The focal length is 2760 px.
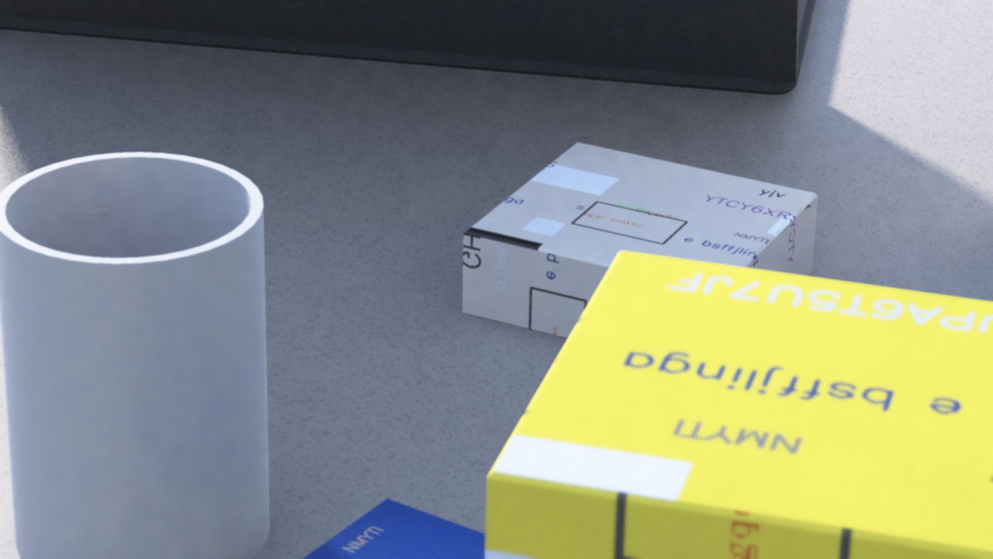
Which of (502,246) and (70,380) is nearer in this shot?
(70,380)

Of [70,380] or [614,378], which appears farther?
[70,380]

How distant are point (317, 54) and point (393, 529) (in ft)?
1.22

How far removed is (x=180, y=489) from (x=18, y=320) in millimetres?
60

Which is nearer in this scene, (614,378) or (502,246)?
(614,378)

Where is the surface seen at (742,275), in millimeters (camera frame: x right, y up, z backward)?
(37, 1, -420)

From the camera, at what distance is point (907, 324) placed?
40.6cm

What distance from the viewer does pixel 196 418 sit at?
0.70 metres

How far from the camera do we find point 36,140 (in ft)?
3.22

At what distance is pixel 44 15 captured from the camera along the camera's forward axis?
107.0cm

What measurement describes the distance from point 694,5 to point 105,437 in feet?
1.24

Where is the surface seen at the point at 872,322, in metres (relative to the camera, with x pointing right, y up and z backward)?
(0.055, -0.006, -0.406)

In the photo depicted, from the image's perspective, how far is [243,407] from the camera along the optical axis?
0.71 m

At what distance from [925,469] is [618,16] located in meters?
0.66

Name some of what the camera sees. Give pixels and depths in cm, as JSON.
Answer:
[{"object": "mug", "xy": [135, 359], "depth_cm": 68.5}]

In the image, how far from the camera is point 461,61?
1.05 metres

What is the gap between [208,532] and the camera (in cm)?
71.5

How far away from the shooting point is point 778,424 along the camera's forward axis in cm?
37.8
